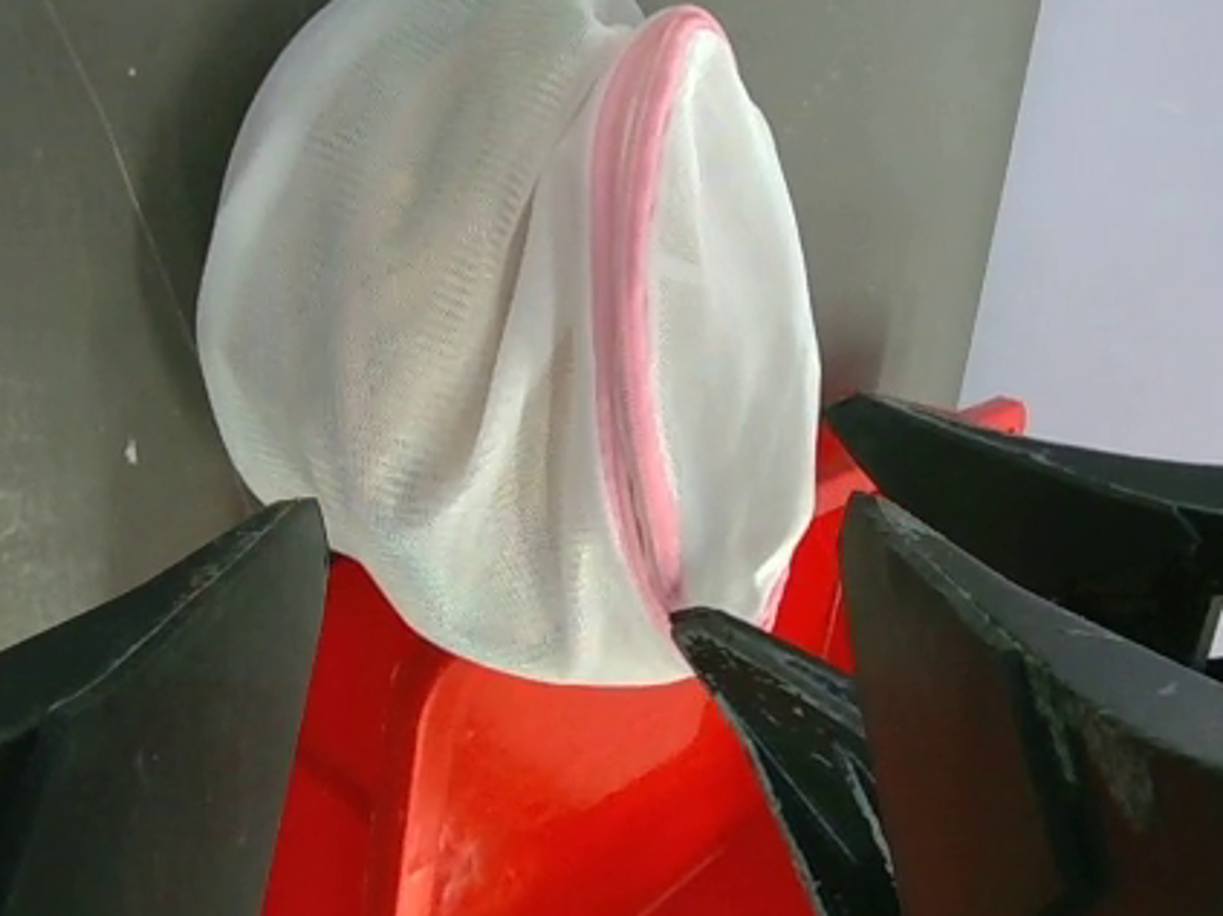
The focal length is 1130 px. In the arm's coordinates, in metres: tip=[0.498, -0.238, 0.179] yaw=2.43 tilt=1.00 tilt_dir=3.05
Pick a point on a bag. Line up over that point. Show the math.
Bag: at (507, 307)
Going straight down, the gripper lands at: (15, 316)
Gap right in the picture ≈ 0.063 m
Gap up in the picture ≈ 0.002 m
Picture right, in the arm's axes = (cos(yaw), sin(yaw)) = (cos(2.43), sin(2.43)) = (-0.757, 0.653)
Picture up, in the arm's axes = (-sin(yaw), cos(yaw)) = (-0.653, -0.757)
Move = gap right · picture right + gap up · picture up = 0.063 · (-0.757, 0.653) + 0.002 · (-0.653, -0.757) = (-0.049, 0.040) m
Target = tip + move = (0.498, -0.238) + (-0.049, 0.040) = (0.449, -0.198) m
Length of the move = √((-0.049)² + 0.040²) = 0.063 m
Already lined up (within 0.02 m)? 0.063 ≥ 0.02, so no
